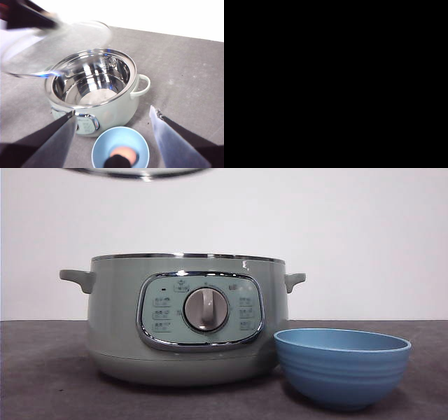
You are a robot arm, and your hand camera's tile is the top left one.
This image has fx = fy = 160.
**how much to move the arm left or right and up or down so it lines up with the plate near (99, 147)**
Left by 3.3 cm / down by 19.1 cm.

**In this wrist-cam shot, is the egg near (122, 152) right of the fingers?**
Yes.

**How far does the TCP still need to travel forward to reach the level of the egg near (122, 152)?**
15.4 cm.

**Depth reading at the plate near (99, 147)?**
35.6 cm.

